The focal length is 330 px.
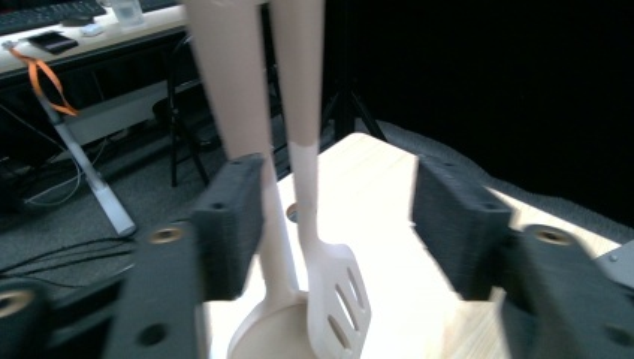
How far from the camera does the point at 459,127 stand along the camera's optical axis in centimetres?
135.4

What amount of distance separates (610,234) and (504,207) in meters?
1.400

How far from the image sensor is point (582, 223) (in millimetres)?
1135

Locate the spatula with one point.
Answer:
(338, 293)

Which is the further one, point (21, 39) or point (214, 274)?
point (21, 39)

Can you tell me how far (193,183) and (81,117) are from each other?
53.8 centimetres

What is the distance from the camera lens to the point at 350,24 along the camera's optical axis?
1358 mm

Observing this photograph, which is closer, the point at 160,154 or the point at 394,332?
the point at 394,332

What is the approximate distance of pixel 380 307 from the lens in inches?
15.72

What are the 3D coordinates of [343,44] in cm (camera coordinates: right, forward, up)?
(11.4, 140.7, 58.9)

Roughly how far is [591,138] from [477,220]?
4.154 ft

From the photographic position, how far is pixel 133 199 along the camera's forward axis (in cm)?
151.8

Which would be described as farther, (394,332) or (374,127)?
(374,127)

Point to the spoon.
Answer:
(231, 90)

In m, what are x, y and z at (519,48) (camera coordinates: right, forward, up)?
(0.654, 1.039, 0.423)

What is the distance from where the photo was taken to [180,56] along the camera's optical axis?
0.902 metres

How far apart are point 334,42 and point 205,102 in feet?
2.038

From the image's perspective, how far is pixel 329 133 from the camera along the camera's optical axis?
6.040ft

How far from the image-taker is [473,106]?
1.260 m
